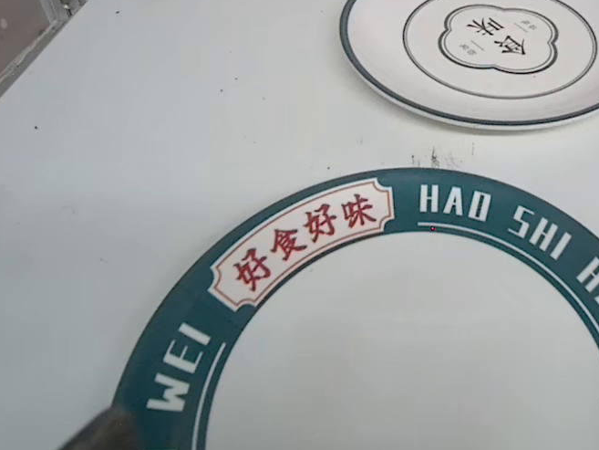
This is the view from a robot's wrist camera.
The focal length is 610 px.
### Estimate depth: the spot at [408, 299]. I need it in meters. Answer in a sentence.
From where the picture was taken, the spot at [408, 299] is about 0.240 m away.

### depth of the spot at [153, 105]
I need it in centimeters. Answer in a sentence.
The spot at [153, 105] appears at a camera distance of 34.9 cm.

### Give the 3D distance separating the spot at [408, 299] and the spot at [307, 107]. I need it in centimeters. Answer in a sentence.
The real-world distance between the spot at [408, 299] and the spot at [307, 107] is approximately 13.1 cm.

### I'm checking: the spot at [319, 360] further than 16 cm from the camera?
Yes.

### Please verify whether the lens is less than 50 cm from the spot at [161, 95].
Yes.

